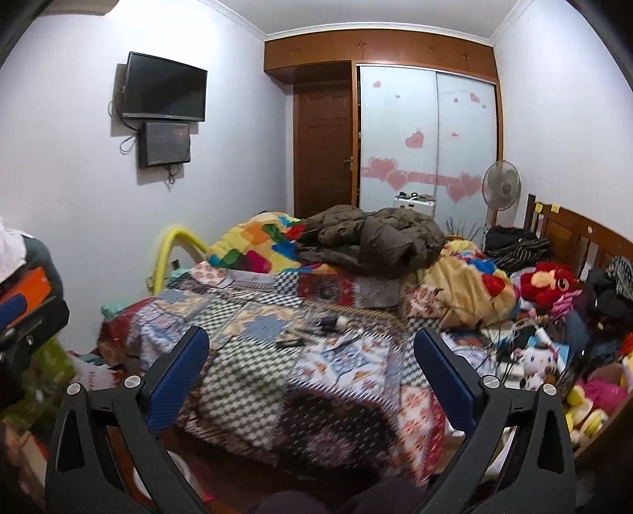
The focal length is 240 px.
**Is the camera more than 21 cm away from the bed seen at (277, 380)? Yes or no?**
yes

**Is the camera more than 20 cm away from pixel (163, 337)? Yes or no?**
yes

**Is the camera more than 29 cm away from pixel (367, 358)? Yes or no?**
yes

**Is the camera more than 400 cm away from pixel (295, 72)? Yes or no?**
no

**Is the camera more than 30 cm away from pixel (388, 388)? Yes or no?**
yes

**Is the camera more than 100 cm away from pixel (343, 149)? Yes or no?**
yes

